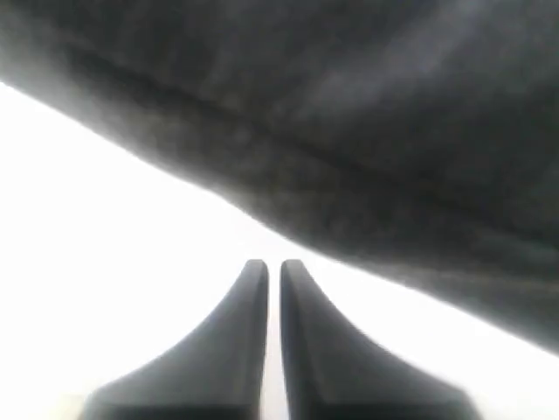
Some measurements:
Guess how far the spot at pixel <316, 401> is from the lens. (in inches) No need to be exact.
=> Depth: 2 in.
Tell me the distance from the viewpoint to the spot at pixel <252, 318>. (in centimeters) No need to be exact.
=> Close to 9 cm.
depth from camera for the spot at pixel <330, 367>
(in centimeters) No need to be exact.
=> Somewhere near 6 cm.
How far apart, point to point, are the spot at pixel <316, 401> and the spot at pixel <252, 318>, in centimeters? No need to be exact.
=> 3 cm
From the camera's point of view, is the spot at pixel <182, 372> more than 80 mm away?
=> Nope
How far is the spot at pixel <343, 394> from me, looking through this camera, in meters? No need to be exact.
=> 0.06 m or so.
